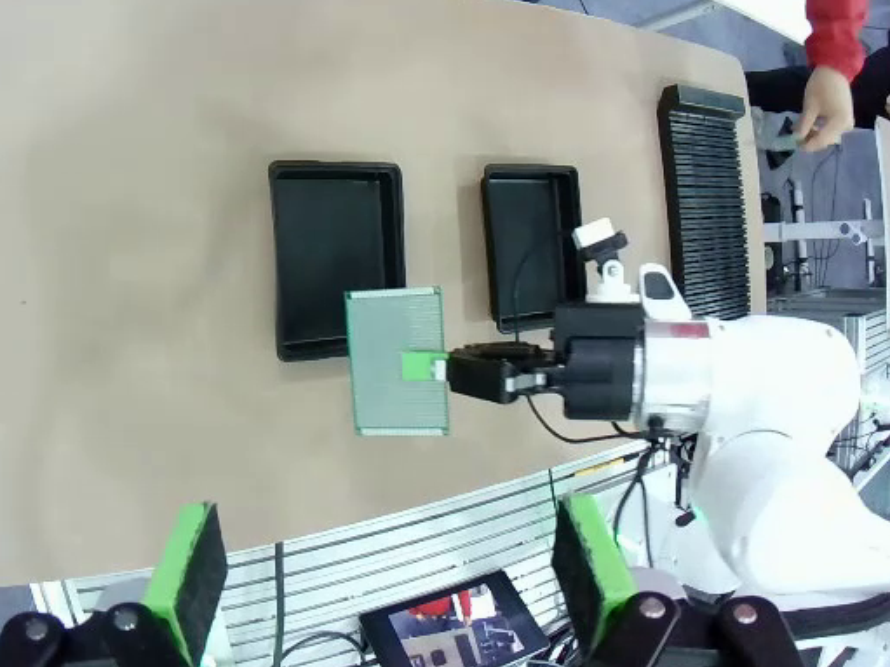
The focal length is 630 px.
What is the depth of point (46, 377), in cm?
52.0
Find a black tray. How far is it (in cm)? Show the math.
Position in the image: (337, 211)
Edge pixels: (334, 162), (342, 355)
Span in pixels = √((342 − 334)² + (355 − 162)²) = 193 px
Real span ≈ 19.1 cm
Depth = focal length × real span ÷ span in pixels = 630 × 19.1 ÷ 193 = 62.3 cm
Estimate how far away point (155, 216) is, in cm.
55.5
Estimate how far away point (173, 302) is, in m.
0.57
